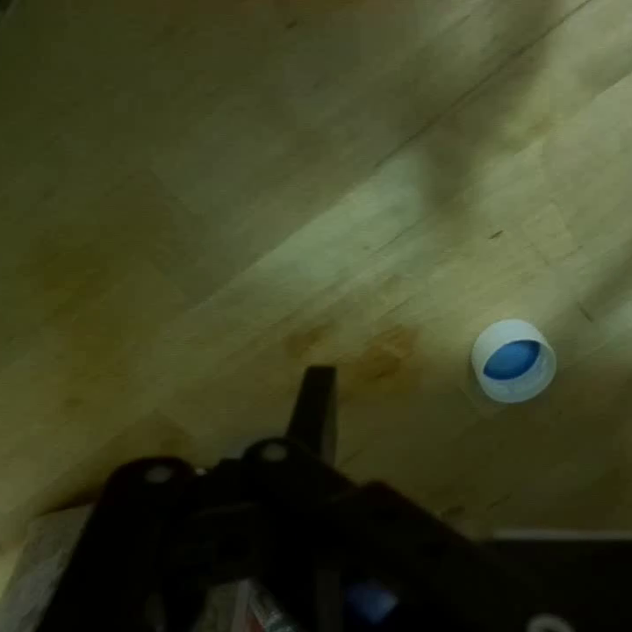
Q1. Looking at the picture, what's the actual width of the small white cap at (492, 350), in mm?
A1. 32 millimeters.

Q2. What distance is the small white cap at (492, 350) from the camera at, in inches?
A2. 9.7 inches.

